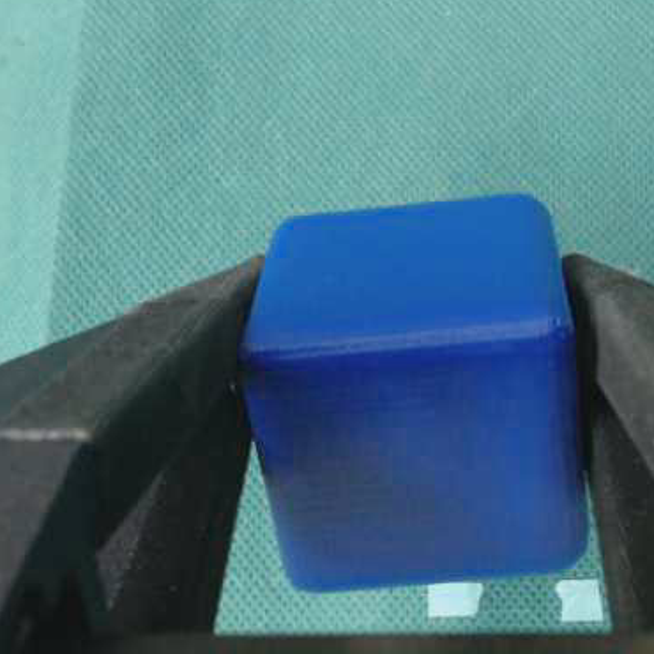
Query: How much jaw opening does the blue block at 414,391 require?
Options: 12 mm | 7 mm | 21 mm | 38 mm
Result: 38 mm
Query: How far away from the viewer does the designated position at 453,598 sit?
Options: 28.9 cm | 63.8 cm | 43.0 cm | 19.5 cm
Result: 19.5 cm
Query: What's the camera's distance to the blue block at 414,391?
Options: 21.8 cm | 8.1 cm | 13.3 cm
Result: 13.3 cm
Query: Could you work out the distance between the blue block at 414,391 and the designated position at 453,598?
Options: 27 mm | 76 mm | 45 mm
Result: 76 mm
